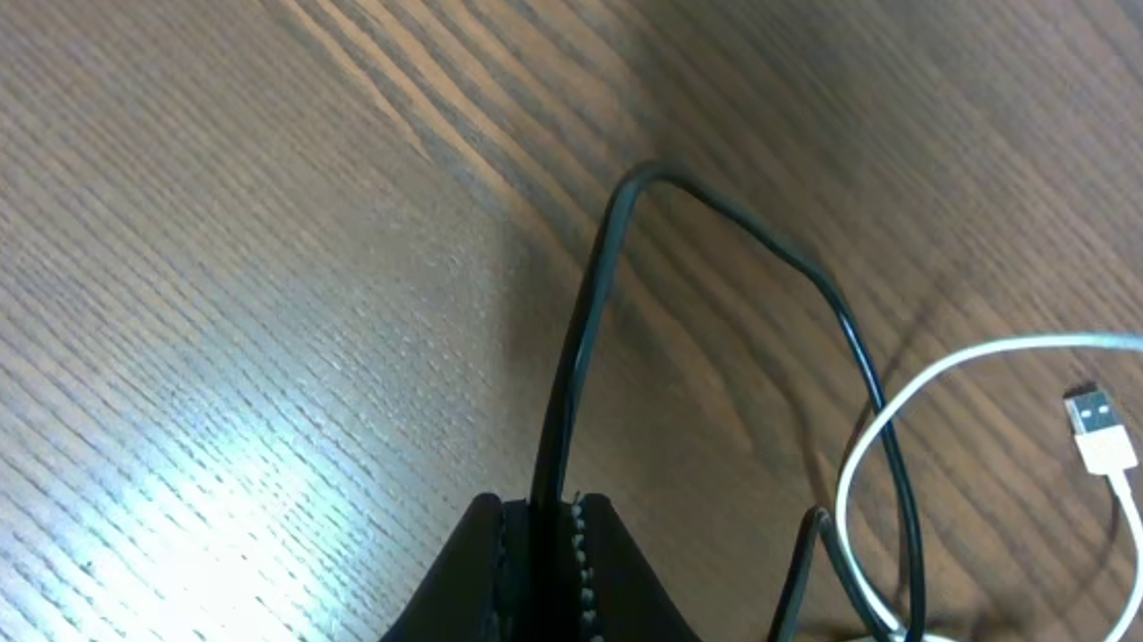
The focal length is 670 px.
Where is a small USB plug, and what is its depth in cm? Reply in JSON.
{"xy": [1100, 432], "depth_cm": 22.9}
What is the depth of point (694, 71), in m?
0.214
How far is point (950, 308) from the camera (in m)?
0.225
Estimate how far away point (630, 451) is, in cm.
20.8
